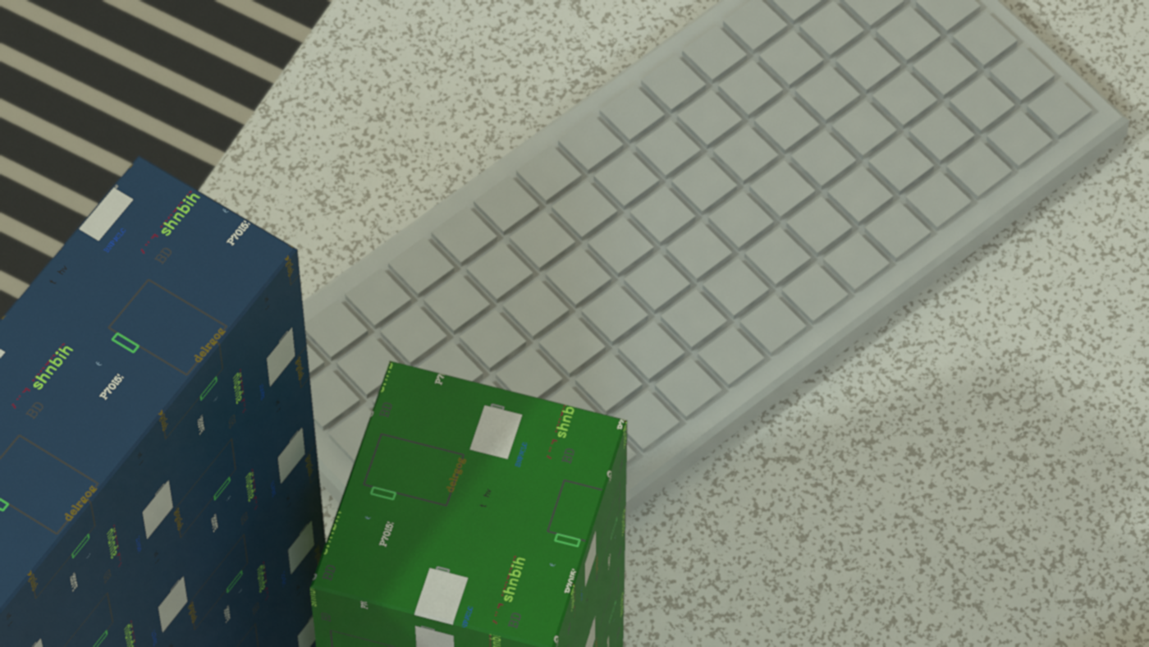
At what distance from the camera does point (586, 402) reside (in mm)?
1644

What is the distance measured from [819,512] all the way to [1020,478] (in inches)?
2.72

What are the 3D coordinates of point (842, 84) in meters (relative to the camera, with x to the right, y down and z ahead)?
(0.093, -0.083, 1.704)

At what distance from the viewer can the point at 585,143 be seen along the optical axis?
169.2 cm

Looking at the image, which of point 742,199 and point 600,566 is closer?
point 600,566

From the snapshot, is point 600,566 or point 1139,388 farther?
point 1139,388

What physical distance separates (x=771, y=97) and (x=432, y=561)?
1.156 ft

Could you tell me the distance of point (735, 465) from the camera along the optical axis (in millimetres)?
1648

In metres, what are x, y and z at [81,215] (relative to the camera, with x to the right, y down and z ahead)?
(-0.270, -0.059, 2.680)

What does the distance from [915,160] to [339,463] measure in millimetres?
228

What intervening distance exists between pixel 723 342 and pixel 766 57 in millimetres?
116

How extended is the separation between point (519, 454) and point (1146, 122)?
0.384 m

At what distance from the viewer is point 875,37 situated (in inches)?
67.61

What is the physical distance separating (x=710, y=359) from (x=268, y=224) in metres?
0.165

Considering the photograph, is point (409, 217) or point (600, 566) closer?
point (600, 566)

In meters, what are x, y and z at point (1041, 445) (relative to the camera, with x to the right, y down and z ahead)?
(0.158, 0.041, 1.652)

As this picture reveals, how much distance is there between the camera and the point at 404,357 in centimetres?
165.1

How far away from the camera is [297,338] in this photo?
4.545 feet

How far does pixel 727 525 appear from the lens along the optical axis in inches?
64.45

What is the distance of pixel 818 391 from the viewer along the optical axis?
1663mm

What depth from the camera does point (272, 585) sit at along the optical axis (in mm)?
1477
